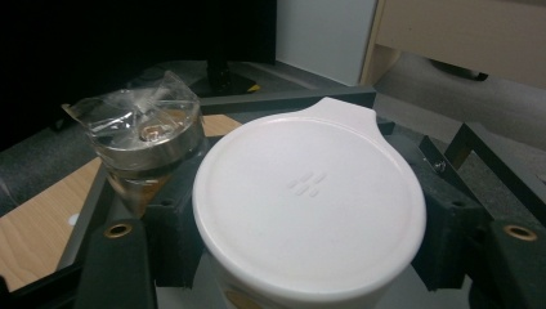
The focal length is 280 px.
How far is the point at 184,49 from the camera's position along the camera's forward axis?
1597 millimetres

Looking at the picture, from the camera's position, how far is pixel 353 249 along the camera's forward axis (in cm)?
6.6

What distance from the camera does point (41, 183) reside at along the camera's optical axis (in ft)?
3.93

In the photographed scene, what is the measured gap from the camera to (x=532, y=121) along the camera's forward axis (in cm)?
147.7

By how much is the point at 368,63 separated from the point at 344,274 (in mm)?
1678

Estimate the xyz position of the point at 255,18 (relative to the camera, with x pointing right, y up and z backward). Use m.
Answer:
(-0.085, 0.677, -1.392)

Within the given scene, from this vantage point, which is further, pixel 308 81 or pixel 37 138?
pixel 308 81

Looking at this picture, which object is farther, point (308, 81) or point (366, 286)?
point (308, 81)

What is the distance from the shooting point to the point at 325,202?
2.99 inches

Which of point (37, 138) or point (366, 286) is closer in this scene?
point (366, 286)

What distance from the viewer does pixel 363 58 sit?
1.56m

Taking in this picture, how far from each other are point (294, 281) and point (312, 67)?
1875 millimetres

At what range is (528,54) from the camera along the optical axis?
1.08 metres

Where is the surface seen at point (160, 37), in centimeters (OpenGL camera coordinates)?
(-58.9, 61.2, -146.4)

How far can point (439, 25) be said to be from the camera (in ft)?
4.02

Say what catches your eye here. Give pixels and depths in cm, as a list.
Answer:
- white-lidded jar (309, 206): 7.5 cm

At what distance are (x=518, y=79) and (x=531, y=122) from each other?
49.9 cm

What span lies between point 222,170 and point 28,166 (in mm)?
1600
